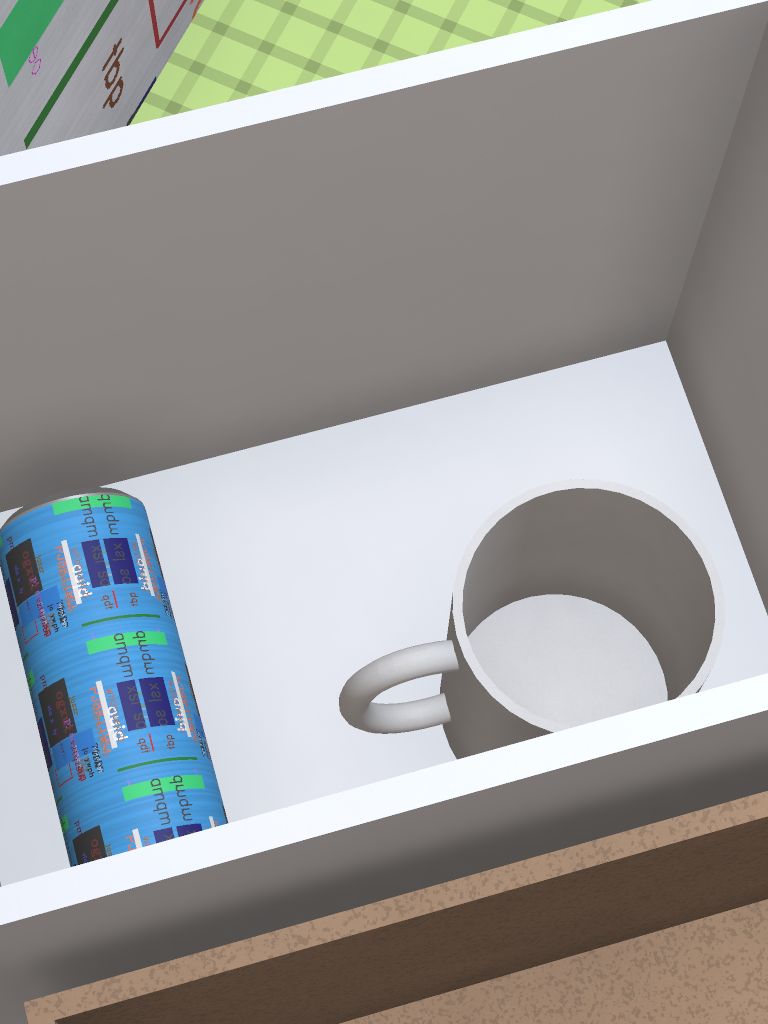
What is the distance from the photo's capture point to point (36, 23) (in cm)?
68.4

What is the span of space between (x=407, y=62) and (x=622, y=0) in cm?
29.5

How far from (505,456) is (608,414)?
0.042 meters

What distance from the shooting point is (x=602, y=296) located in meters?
0.722

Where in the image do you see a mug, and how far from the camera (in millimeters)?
(558, 622), 731 millimeters

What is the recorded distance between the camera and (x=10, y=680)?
2.378 feet

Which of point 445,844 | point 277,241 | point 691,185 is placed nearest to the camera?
point 445,844

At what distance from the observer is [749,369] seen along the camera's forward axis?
0.683m

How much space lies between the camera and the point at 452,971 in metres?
0.645

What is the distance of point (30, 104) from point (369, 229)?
151 millimetres

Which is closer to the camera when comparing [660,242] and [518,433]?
[660,242]

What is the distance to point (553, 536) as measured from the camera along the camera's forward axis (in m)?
0.678

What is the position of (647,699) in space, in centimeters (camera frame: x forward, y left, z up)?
(72.1, -9.2, -6.5)

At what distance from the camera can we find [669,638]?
70.1 cm

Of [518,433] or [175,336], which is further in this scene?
[518,433]

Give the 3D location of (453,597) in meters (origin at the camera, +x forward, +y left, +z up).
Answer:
(0.626, -0.021, -0.026)

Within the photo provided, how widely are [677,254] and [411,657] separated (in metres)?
0.178

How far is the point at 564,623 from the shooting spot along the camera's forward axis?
2.397 ft
